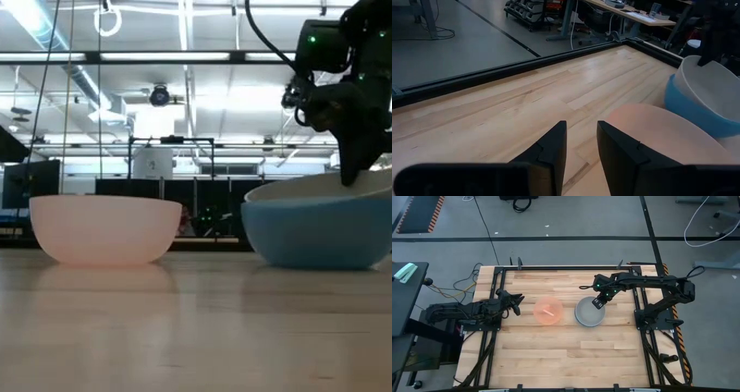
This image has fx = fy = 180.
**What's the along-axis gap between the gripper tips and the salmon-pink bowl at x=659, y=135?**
166 millimeters

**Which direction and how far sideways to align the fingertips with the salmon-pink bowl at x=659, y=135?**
148 millimeters to the right

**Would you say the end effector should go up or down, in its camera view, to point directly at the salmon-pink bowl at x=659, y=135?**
Down

